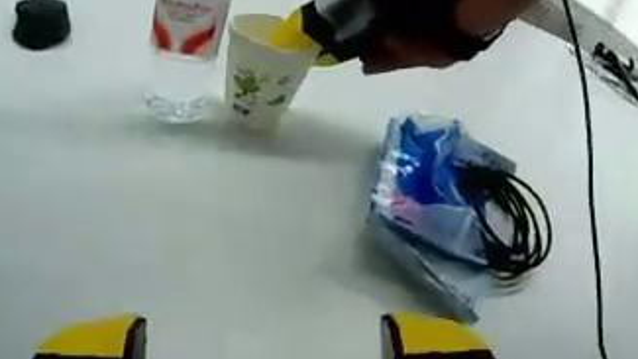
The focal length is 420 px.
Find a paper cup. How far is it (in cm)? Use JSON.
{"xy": [264, 71], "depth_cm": 30.6}
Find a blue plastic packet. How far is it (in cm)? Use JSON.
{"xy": [426, 228], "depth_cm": 26.8}
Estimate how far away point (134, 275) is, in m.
0.22
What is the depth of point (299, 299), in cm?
23.3
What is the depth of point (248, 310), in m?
0.22
